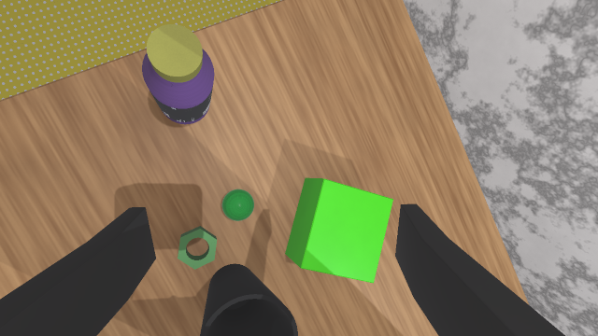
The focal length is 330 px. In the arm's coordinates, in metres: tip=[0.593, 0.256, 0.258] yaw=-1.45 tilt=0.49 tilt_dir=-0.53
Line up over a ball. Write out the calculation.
Ball: at (237, 204)
Spot straight below the gripper: (224, 193)
Offset right in the image: about 0.010 m
Offset up in the image: about -0.009 m
Image right, in the arm's axes = (cos(yaw), sin(yaw)) = (cos(-1.45), sin(-1.45)) = (0.121, -0.993)
Image up, in the arm's axes = (-sin(yaw), cos(yaw)) = (0.993, 0.121)
Move = offset right * image right + offset up * image up = 0.010 * (0.121, -0.993) + (-0.009) * (0.993, 0.121) = (-0.008, -0.011) m
Goal = tip + move = (0.593, 0.256) + (-0.008, -0.011) = (0.585, 0.245) m
Length of the move = sqrt((-0.008)^2 + (-0.011)^2) = 0.014 m
Already lined up (within 0.02 m)? 0.014 < 0.02, so yes
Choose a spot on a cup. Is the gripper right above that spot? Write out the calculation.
Cup: at (246, 312)
Spot straight below the gripper: (224, 193)
Offset right in the image: about 0.018 m
Offset up in the image: about -0.111 m
Image right, in the arm's axes = (cos(yaw), sin(yaw)) = (cos(-1.45), sin(-1.45)) = (0.121, -0.993)
Image up, in the arm's axes = (-sin(yaw), cos(yaw)) = (0.993, 0.121)
Move = offset right * image right + offset up * image up = 0.018 * (0.121, -0.993) + (-0.111) * (0.993, 0.121) = (-0.108, -0.031) m
Goal = tip + move = (0.593, 0.256) + (-0.108, -0.031) = (0.485, 0.225) m
Length of the move = sqrt((-0.108)^2 + (-0.031)^2) = 0.112 m
Lined up (within 0.02 m)? 0.112 >= 0.02, so no
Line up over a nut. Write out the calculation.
Nut: at (203, 258)
Spot straight below the gripper: (224, 193)
Offset right in the image: about -0.020 m
Offset up in the image: about -0.057 m
Image right, in the arm's axes = (cos(yaw), sin(yaw)) = (cos(-1.45), sin(-1.45)) = (0.121, -0.993)
Image up, in the arm's axes = (-sin(yaw), cos(yaw)) = (0.993, 0.121)
Move = offset right * image right + offset up * image up = -0.020 * (0.121, -0.993) + (-0.057) * (0.993, 0.121) = (-0.059, 0.013) m
Goal = tip + move = (0.593, 0.256) + (-0.059, 0.013) = (0.534, 0.269) m
Length of the move = sqrt((-0.059)^2 + 0.013^2) = 0.060 m
Already lined up (within 0.02 m)? 0.060 >= 0.02, so no
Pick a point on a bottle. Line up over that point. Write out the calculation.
Bottle: at (178, 73)
Spot straight below the gripper: (224, 193)
Offset right in the image: about -0.033 m
Offset up in the image: about 0.078 m
Image right, in the arm's axes = (cos(yaw), sin(yaw)) = (cos(-1.45), sin(-1.45)) = (0.121, -0.993)
Image up, in the arm's axes = (-sin(yaw), cos(yaw)) = (0.993, 0.121)
Move = offset right * image right + offset up * image up = -0.033 * (0.121, -0.993) + 0.078 * (0.993, 0.121) = (0.073, 0.042) m
Goal = tip + move = (0.593, 0.256) + (0.073, 0.042) = (0.666, 0.298) m
Length of the move = sqrt(0.073^2 + 0.042^2) = 0.084 m
Already lined up (within 0.02 m)? 0.084 >= 0.02, so no
